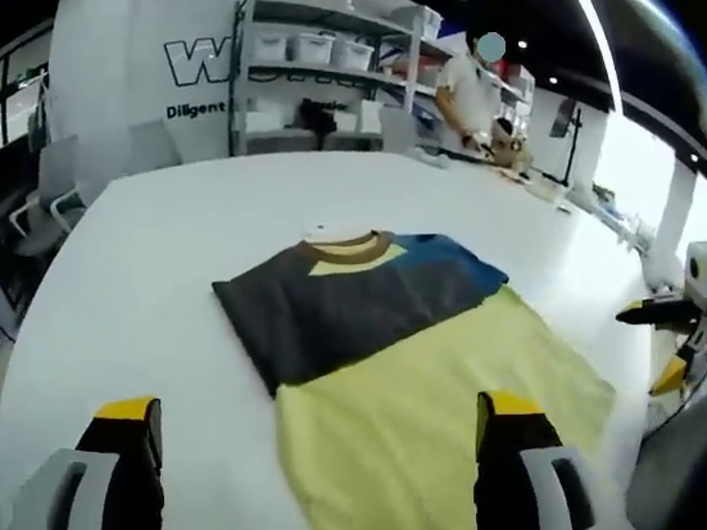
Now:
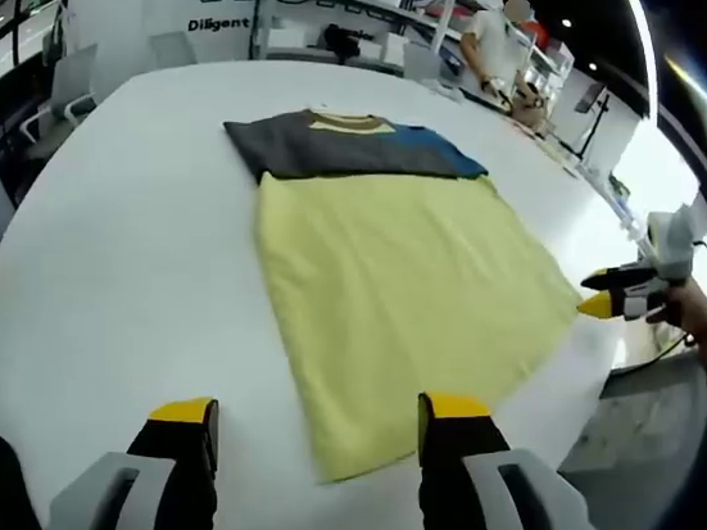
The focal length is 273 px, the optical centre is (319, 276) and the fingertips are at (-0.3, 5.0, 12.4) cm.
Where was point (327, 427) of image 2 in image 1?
out of view
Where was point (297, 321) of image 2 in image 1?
out of view
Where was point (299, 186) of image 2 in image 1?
[319, 385]
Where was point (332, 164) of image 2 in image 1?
[352, 341]
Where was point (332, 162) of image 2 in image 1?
[351, 336]
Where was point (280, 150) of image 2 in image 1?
[288, 332]
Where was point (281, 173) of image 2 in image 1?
[297, 377]
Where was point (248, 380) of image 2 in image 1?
out of view
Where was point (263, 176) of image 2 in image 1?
[278, 389]
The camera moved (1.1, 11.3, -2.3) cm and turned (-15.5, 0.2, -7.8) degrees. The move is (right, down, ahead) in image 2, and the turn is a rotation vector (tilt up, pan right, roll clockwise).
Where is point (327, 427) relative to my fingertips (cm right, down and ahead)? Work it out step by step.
Match in image 1: out of view, so can't triangulate
Depth by eye ≈ 12.8 cm
Right of the camera ≈ 0.5 cm
Down from the camera ≈ 7.9 cm
From the fingertips = (right, down, depth) - fingertips = (0.5, 7.9, 12.8) - (-0.3, 5.0, 12.4) = (0.8, 2.9, 0.4) cm
Between the fingers? no
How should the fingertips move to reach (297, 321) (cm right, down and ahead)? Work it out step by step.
Match in image 1: out of view, so can't triangulate
Depth by eye ≈ 16.2 cm
Right of the camera = (x - centre x) * depth / focal length = (297 - 319) * 16.2 / 273 = -1.3 cm
Down from the camera = (y - centre y) * depth / focal length = (321 - 276) * 16.2 / 273 = 2.7 cm
From the fingertips = (right, down, depth) - fingertips = (-1.3, 2.7, 16.2) - (-0.3, 5.0, 12.4) = (-1.0, -2.3, 3.8) cm
Between the fingers? no
